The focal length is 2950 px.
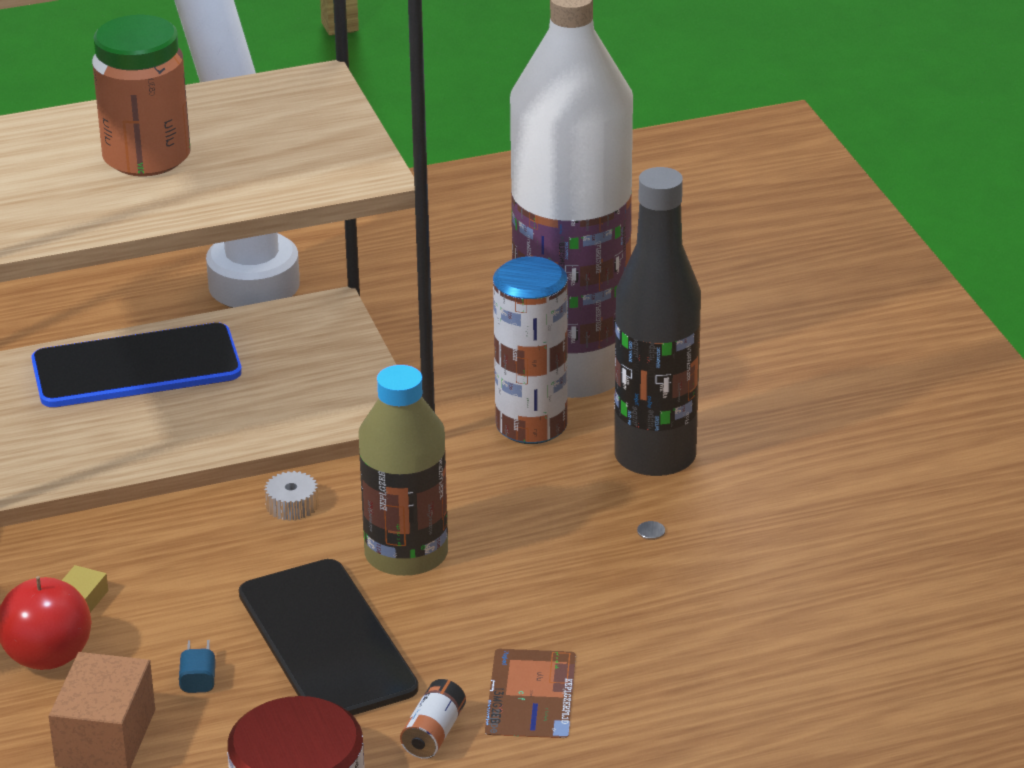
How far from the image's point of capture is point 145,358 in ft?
7.271

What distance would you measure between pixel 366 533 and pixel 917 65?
8.159ft

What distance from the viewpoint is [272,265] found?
2299mm

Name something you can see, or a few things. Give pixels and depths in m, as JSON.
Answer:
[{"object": "gear", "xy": [291, 496], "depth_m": 2.080}, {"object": "bottle", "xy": [403, 477], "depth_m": 1.983}]

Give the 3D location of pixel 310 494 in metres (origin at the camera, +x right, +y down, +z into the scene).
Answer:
(-0.142, 0.078, 2.082)

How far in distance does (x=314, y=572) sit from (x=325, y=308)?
0.324m

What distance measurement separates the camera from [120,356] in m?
2.219

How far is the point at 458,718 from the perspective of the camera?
1.907 metres

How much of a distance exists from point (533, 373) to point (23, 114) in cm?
41.5

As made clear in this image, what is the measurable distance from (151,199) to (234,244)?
0.261m

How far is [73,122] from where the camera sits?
83.63 inches

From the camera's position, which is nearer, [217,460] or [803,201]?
[217,460]

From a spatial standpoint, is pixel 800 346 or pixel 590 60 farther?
pixel 800 346

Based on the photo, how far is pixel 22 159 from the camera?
208.1 centimetres

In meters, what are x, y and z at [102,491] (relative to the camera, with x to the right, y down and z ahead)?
(-0.291, 0.076, 2.093)

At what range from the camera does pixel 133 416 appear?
2.168 meters

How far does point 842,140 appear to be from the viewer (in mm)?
4167

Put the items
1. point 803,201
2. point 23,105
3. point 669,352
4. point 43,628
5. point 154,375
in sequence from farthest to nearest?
1. point 23,105
2. point 803,201
3. point 154,375
4. point 669,352
5. point 43,628
